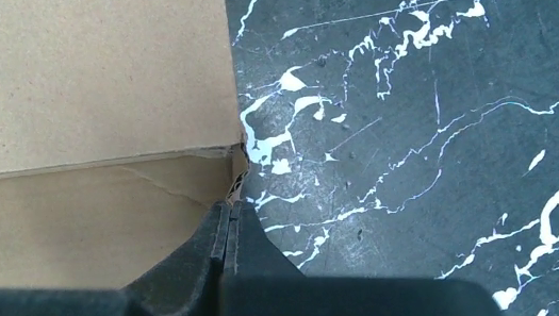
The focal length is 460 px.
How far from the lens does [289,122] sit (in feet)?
0.612

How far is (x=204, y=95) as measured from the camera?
0.122 meters

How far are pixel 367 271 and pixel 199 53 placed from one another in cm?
11.8

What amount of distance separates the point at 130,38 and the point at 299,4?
8.6cm

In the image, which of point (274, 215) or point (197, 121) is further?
point (274, 215)

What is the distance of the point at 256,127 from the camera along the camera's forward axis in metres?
0.185

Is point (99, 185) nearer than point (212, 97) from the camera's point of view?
No

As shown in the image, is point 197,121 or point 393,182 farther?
point 393,182

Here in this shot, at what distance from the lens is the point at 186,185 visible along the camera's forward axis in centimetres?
18.4

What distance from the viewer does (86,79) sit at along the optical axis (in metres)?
0.117

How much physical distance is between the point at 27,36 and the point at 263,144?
0.095 m

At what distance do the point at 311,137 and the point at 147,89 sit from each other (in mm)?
83

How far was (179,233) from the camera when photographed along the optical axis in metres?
0.182

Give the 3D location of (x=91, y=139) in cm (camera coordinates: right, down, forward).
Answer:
(-4.9, -0.5, 11.8)

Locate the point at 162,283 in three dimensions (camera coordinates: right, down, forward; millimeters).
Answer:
(-20, 22, 79)

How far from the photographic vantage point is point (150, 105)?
0.120 m

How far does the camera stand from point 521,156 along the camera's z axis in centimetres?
19.7

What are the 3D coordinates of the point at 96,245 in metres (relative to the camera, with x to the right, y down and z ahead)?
(-0.074, 0.035, 0.181)

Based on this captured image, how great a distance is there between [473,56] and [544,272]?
0.317 feet

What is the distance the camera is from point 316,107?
0.187m

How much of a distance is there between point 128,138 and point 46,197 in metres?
0.086
